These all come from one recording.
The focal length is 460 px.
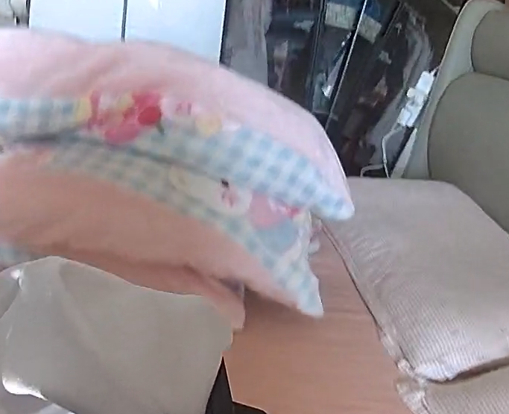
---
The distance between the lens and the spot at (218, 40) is 1.75 m.
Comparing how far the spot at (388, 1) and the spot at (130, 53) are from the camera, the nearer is the spot at (130, 53).
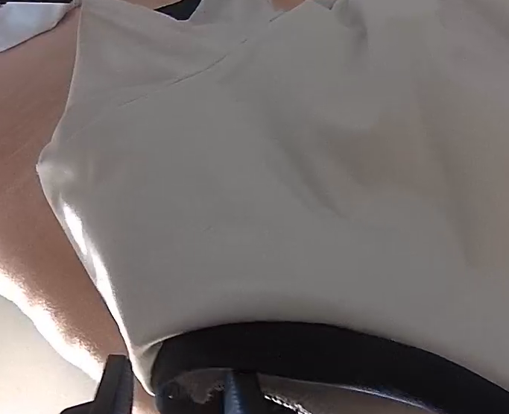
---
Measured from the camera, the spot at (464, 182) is 0.15 m away.
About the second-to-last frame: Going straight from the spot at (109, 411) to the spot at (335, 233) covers 0.86 m.
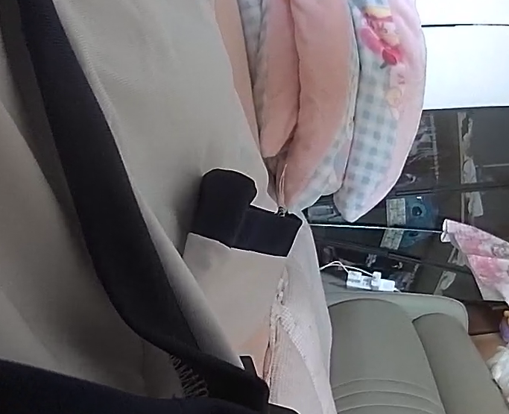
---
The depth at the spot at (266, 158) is 0.80 m.
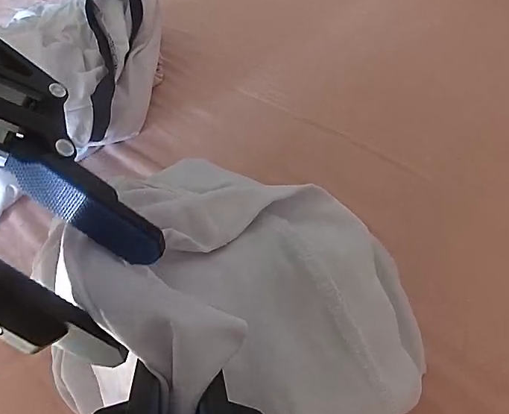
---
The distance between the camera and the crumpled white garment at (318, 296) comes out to 0.17 m.
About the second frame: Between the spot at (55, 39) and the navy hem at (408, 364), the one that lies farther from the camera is the spot at (55, 39).
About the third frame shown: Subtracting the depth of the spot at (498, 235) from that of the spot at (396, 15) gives -1.45 m.
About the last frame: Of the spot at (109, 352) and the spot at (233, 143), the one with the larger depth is the spot at (233, 143).
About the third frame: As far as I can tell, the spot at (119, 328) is 0.08 m from the camera.
